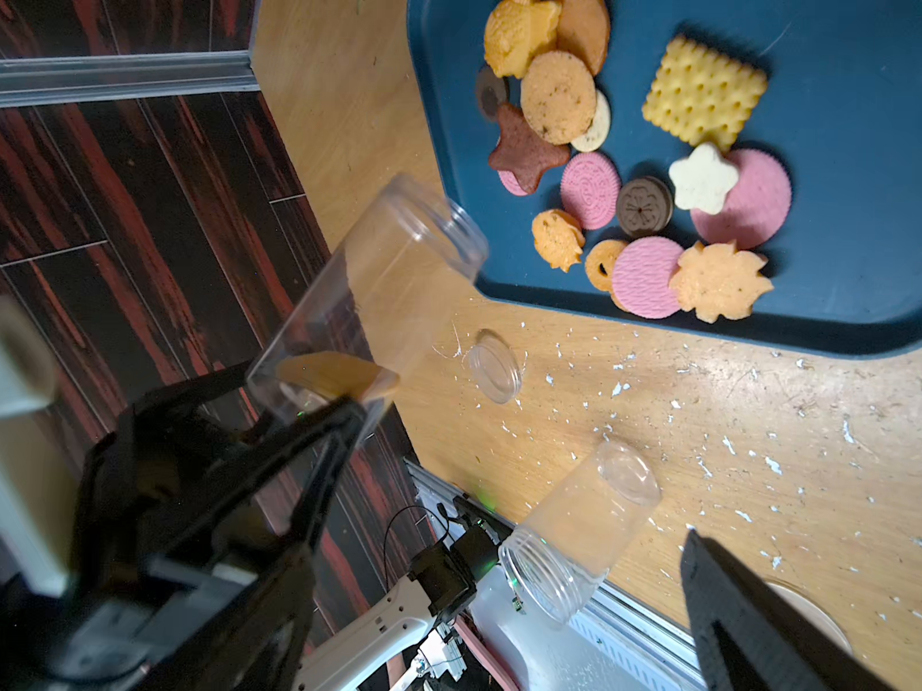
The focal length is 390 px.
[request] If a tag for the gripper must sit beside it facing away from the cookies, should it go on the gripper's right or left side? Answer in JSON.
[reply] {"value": "left"}
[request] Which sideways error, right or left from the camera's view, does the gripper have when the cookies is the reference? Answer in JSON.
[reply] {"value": "left"}
